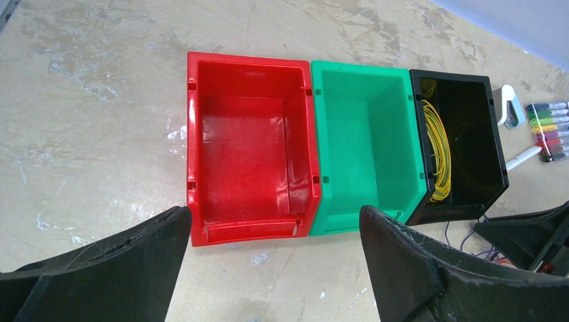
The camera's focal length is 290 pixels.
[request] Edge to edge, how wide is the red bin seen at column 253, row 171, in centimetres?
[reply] 11.9 cm
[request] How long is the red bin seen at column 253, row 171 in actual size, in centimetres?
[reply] 17.9 cm
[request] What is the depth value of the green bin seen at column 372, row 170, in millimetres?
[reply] 380 mm
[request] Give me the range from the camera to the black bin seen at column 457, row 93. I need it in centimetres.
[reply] 38.6 cm
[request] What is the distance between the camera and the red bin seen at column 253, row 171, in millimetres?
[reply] 339 mm
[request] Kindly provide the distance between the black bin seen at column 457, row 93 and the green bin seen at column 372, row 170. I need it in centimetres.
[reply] 15.7 cm
